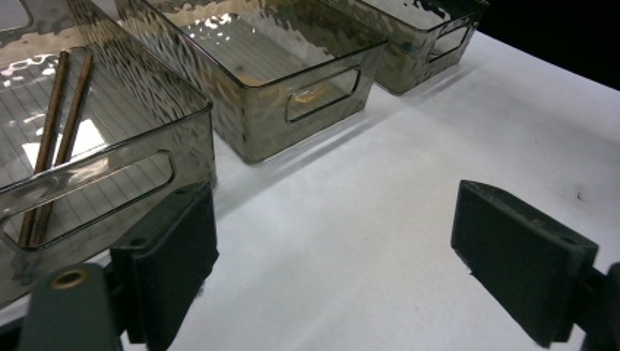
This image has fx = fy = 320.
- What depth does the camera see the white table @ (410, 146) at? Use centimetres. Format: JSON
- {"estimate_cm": 30.7}
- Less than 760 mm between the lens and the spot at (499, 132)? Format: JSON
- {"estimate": true}
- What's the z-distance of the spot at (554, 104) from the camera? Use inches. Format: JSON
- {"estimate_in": 15.6}
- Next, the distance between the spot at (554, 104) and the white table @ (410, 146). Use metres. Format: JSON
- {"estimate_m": 0.238}
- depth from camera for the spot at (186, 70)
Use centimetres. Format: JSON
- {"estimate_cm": 27.2}
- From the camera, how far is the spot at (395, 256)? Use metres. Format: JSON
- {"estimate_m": 0.225}
